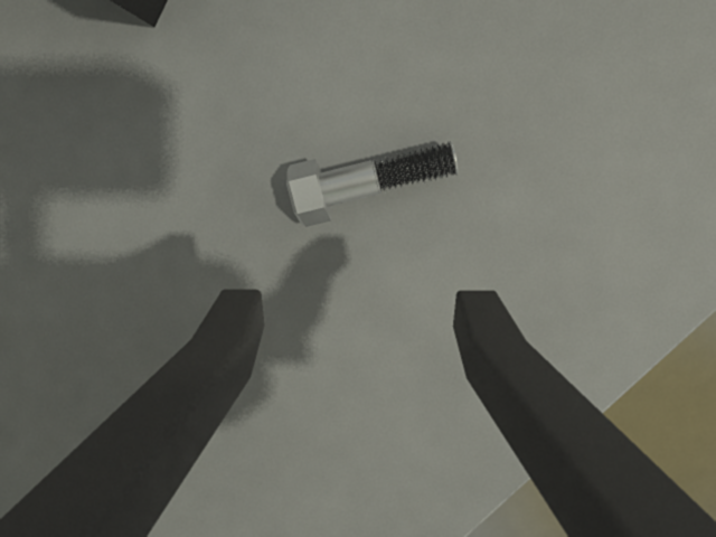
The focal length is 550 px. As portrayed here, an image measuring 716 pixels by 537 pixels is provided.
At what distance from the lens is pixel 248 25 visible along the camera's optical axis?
18.7cm

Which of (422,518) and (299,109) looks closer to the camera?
(299,109)

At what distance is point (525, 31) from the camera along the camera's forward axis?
183mm

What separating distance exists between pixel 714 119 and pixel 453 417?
138mm

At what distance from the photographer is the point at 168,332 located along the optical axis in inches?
8.19

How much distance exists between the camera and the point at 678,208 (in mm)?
190

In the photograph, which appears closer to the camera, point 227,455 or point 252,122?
point 252,122

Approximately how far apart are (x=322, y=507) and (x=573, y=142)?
0.545 ft

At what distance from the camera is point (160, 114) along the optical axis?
19.4cm

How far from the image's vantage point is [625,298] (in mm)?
196

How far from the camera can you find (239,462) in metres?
0.22

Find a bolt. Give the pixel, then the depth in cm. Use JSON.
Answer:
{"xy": [361, 180], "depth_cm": 17.9}

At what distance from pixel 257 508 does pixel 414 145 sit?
153 millimetres

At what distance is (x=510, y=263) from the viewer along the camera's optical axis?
0.20 m

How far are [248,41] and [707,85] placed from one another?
155 millimetres

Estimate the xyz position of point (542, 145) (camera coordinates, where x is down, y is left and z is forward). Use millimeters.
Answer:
(-42, -63, 189)

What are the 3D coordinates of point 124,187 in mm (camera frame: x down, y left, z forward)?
(-30, 85, 199)

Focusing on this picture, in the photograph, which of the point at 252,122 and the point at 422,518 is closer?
the point at 252,122
